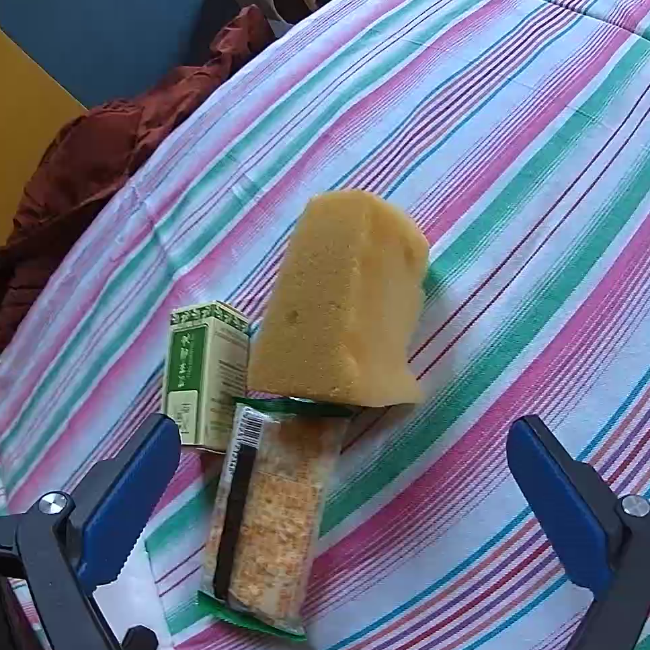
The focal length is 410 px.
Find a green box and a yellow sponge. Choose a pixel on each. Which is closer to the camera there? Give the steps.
Green box: pixel (210, 335), depth ≈ 18.4 cm
Yellow sponge: pixel (344, 307), depth ≈ 13.1 cm
Compare the depths: 13.1 < 18.4
Closer: yellow sponge
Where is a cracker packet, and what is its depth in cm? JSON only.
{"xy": [284, 443], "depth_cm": 15.6}
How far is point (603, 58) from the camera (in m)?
0.182
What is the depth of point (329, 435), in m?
0.154
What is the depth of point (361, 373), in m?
0.125
